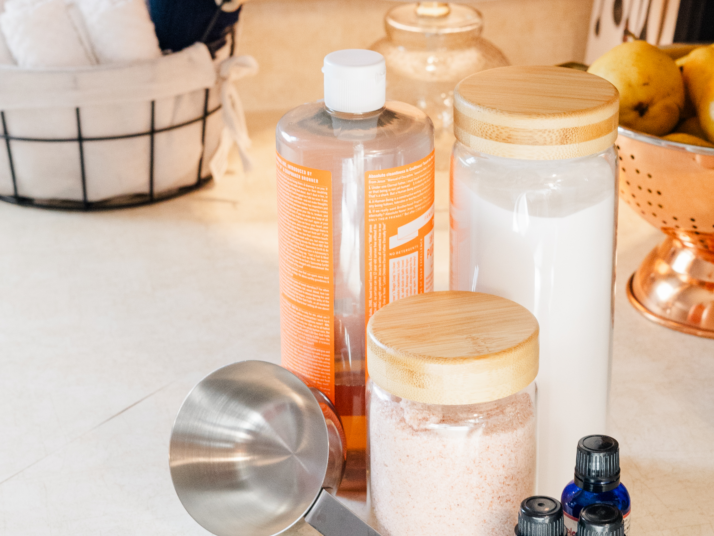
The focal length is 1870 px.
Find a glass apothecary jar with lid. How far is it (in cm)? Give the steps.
Position in the image: (543, 231)
Opposite edges: (519, 70), (561, 492)
Apparent size = √((561 − 519)² + (492 − 70)²) = 424 px
True size ≈ 19.7 cm
Distance = focal length × true size / apparent size = 1870 × 19.7 / 424 = 86.9 cm
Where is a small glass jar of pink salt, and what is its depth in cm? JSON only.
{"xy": [453, 430], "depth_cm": 80.5}
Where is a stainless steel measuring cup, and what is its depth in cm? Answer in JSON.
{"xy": [275, 471], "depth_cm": 86.8}
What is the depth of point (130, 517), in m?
0.89
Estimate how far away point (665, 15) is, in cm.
135.0
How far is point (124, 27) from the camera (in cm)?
117.7
